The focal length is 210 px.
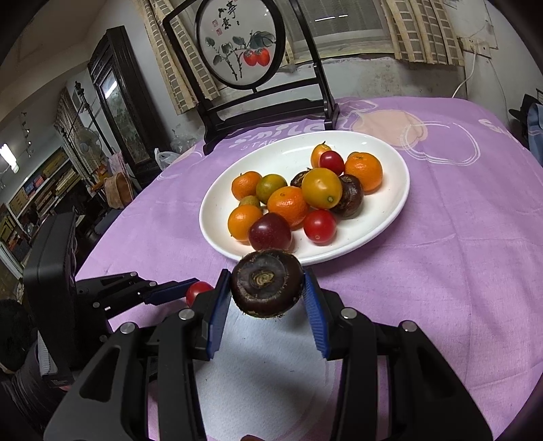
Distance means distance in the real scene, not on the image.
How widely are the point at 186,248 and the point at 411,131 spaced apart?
408mm

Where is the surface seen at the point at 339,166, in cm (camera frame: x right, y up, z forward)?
(7.5, 6.0, 21.0)

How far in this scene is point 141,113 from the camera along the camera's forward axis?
3.906ft

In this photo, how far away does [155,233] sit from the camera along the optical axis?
0.324m

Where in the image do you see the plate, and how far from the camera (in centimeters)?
[390, 217], 14.6 centimeters

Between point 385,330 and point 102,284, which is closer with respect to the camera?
point 385,330

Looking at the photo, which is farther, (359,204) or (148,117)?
(148,117)

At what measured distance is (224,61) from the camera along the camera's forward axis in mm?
421

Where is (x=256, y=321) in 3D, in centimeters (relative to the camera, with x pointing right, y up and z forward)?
(-1.1, -8.5, 16.4)

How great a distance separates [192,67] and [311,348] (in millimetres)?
1343

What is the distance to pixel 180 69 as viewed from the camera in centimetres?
88.9

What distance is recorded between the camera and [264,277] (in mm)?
110

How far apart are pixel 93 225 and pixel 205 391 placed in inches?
162.84

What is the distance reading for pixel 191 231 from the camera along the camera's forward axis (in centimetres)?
29.1

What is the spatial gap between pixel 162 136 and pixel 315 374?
1.744m

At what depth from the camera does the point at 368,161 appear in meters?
0.199

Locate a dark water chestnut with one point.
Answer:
(267, 282)

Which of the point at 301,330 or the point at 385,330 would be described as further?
the point at 301,330

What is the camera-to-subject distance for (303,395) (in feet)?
0.347
